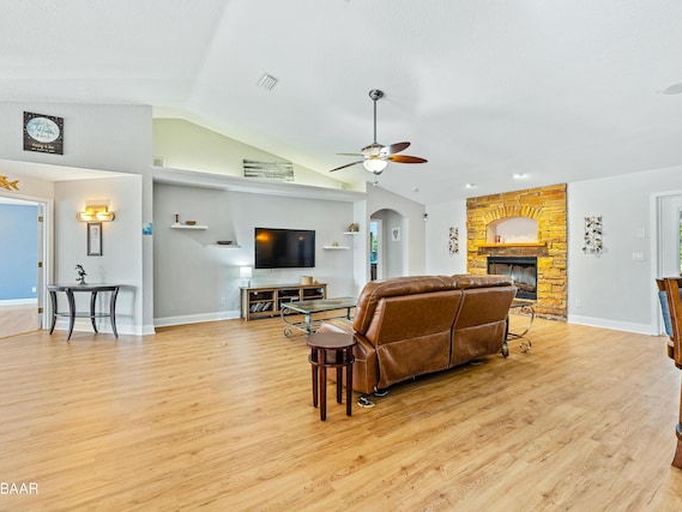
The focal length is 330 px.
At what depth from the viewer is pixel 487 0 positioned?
2666mm

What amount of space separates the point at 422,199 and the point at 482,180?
1.75 m

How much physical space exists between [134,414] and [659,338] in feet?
20.8

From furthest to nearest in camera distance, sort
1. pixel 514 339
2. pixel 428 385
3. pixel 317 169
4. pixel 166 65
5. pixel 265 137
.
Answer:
1. pixel 317 169
2. pixel 265 137
3. pixel 514 339
4. pixel 166 65
5. pixel 428 385

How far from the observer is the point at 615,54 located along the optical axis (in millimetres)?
3039

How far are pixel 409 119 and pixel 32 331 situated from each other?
249 inches

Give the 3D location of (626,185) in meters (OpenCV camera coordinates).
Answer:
(4.30, -1.07, 5.29)

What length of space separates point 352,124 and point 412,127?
0.87 metres

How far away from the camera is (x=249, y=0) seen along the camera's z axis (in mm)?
3038

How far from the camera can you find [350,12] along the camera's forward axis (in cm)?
303

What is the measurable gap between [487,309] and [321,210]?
4.54 m

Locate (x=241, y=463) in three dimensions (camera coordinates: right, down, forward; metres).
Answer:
(-0.57, 1.19, 1.89)

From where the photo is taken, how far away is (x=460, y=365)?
3.58 metres

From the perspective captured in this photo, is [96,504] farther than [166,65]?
No

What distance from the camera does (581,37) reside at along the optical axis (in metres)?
2.90

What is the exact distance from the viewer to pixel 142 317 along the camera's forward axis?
15.8ft

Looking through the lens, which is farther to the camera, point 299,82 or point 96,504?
point 299,82

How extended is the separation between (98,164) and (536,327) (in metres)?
7.01

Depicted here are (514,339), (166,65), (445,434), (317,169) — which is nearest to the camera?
(445,434)

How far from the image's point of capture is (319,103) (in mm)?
4568

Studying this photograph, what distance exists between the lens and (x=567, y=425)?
2404mm

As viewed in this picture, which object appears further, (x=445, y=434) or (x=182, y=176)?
(x=182, y=176)

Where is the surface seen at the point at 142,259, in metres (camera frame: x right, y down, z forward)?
(-2.98, 0.05, 4.85)
